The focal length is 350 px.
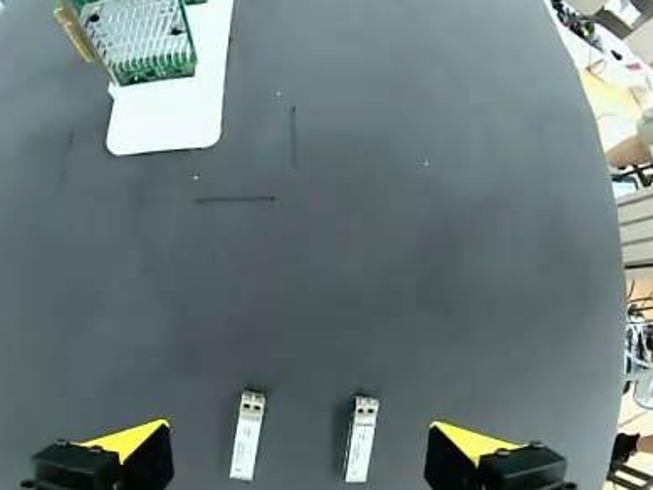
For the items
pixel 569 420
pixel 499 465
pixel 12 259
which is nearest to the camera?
pixel 499 465

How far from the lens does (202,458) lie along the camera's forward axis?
17.7cm

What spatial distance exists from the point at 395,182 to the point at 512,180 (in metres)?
0.107

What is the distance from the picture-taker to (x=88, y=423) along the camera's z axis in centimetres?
16.7

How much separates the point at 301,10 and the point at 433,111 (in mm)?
140

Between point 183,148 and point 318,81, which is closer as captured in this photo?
point 183,148

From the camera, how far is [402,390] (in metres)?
0.208

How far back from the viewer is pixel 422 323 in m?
0.219

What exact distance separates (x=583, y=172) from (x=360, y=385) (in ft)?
0.971

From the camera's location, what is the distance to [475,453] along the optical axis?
0.075 meters

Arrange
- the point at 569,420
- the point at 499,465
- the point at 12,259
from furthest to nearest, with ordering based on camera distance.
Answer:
the point at 569,420, the point at 12,259, the point at 499,465

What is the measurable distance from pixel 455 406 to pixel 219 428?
0.516ft

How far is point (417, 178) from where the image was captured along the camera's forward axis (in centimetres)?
23.9

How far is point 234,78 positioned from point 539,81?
296 mm

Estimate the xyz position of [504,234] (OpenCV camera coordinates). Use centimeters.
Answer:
(13.4, -1.2, 24.4)

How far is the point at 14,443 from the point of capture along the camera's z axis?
0.149m

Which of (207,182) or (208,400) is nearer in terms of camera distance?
(208,400)

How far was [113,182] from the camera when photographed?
203mm

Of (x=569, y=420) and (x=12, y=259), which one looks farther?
(x=569, y=420)

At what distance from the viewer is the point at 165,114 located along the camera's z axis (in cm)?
21.4

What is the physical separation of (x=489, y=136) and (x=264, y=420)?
10.57 inches

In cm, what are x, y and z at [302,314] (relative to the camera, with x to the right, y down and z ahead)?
(-1.4, 4.1, 20.7)

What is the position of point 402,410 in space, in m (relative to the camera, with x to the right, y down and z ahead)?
(0.050, 0.104, 0.205)
